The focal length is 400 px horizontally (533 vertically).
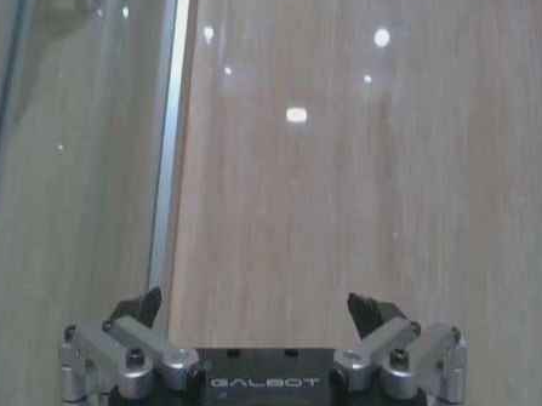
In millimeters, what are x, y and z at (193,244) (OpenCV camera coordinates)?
(-148, 58, 746)

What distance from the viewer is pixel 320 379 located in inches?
5.01

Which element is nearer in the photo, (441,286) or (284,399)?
(284,399)

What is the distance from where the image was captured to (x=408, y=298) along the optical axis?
699mm

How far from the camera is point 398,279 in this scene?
0.71 m

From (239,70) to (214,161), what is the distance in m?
0.15

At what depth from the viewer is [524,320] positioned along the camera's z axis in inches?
26.78

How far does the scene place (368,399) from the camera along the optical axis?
12.3 cm

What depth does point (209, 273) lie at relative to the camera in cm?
73.4

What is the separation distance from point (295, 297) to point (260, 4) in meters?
0.45

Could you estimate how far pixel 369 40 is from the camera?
777 mm

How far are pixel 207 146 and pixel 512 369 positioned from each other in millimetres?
593

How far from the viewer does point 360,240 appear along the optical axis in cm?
72.2

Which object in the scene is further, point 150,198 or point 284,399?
point 150,198

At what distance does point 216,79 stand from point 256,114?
102 millimetres

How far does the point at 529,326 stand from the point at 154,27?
792 mm

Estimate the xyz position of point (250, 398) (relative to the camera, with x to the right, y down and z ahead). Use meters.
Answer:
(-0.006, 0.042, 0.116)

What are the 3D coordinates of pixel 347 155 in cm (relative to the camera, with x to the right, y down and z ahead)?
(14.0, -6.6, 74.7)

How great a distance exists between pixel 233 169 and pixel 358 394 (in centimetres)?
65.1

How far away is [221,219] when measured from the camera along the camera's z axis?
29.46 inches
